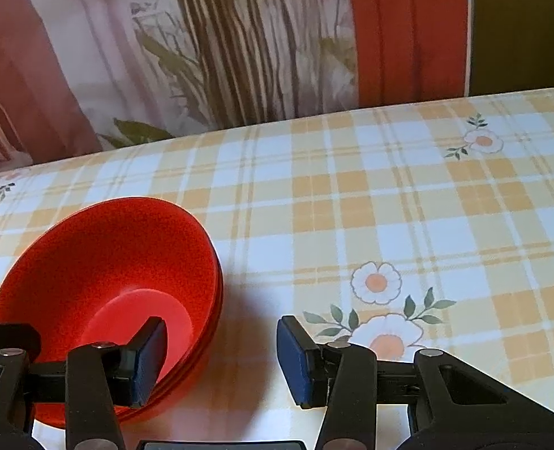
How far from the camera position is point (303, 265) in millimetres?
236

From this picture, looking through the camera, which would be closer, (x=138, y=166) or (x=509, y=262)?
(x=509, y=262)

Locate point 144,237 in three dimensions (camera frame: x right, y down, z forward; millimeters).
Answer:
(-60, 6, 187)

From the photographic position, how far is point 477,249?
0.222 meters

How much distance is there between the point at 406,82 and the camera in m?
0.357

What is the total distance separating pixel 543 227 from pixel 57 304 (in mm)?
274

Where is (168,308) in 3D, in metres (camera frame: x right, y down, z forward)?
(-0.050, 0.039, 0.189)

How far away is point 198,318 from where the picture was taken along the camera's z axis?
18.3 cm

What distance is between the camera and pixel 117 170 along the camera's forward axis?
33.1cm

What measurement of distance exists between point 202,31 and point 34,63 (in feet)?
0.618

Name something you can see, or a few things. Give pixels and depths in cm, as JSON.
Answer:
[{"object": "table", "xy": [468, 227], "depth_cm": 23.4}]

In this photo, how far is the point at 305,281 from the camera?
229mm

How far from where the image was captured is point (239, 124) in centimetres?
42.0

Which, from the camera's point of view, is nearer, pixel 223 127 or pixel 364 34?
pixel 364 34

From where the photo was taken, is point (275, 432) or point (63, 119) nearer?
point (275, 432)

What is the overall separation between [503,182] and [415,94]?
146 mm

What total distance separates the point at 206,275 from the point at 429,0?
0.964ft

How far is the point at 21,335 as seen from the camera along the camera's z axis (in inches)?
5.46
